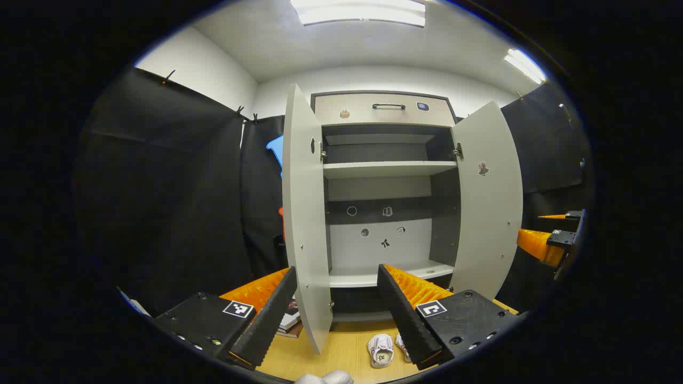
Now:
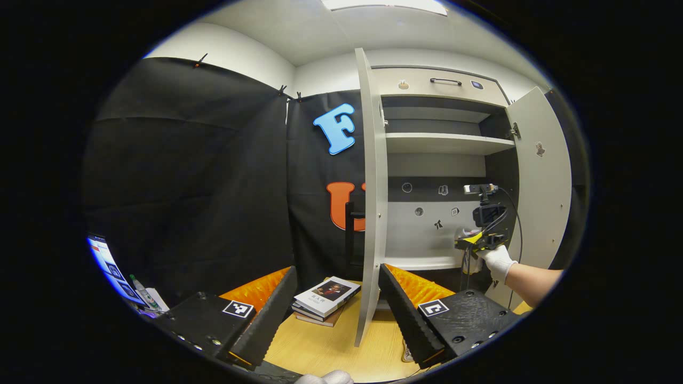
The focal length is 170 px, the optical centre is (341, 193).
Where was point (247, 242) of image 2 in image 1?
[207, 263]
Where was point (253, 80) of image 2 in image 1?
[213, 101]
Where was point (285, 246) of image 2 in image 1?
[243, 266]
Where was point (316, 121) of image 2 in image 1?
[269, 145]
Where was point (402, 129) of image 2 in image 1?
[343, 157]
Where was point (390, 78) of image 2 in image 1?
[334, 106]
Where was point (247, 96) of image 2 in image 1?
[206, 117]
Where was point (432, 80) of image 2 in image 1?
[374, 106]
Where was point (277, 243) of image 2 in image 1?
[235, 264]
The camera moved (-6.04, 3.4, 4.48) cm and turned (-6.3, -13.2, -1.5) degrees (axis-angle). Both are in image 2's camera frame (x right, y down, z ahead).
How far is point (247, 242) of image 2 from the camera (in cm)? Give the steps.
Same point in image 1: (207, 263)
Lens distortion: too large to triangulate
Estimated depth ≈ 71.4 cm
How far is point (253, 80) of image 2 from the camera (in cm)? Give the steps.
Same point in image 1: (213, 101)
Lens distortion: too large to triangulate
Estimated depth ≈ 66.6 cm
